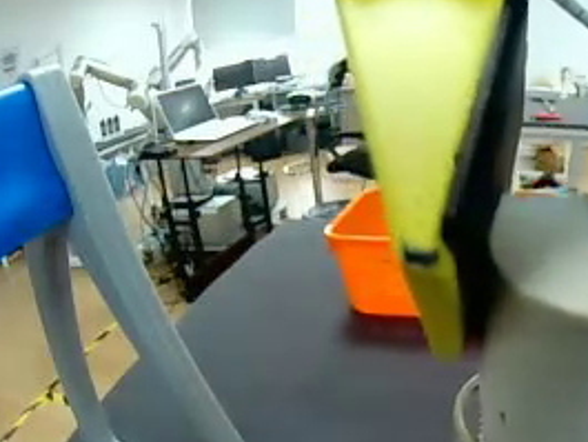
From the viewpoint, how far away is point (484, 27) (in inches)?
2.92

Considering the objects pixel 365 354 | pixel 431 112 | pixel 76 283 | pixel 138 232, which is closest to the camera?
pixel 431 112

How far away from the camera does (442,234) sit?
0.067 meters

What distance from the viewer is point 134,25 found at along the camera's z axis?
210.11 inches

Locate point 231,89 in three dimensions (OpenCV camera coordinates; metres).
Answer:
(-0.879, -1.688, 5.964)

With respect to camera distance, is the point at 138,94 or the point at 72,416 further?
the point at 138,94

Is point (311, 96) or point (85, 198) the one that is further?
point (311, 96)

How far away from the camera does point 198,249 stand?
2.325 meters

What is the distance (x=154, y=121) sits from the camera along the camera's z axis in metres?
2.691

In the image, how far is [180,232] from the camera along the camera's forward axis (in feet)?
8.276

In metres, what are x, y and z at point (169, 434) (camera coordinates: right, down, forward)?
(-0.110, 0.161, 0.345)

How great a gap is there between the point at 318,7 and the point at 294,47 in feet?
1.908

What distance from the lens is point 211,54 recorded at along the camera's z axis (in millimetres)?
6149

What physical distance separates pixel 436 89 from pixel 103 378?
6.657ft

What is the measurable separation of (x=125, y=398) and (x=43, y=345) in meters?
2.196

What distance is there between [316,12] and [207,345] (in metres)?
5.625

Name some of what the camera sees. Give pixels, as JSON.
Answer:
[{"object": "tapered white stopper", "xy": [586, 327]}]

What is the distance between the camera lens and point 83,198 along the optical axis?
20.0 cm
